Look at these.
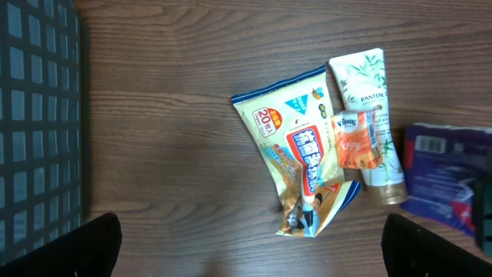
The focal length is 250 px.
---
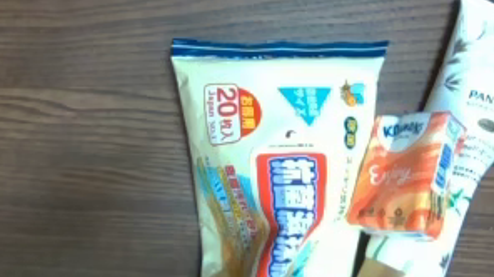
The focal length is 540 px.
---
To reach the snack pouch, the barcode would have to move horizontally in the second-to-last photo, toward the left.
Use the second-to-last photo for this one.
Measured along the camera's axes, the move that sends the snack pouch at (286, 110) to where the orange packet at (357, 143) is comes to 0.095 metres to the right, 0.043 metres down and 0.004 metres forward.
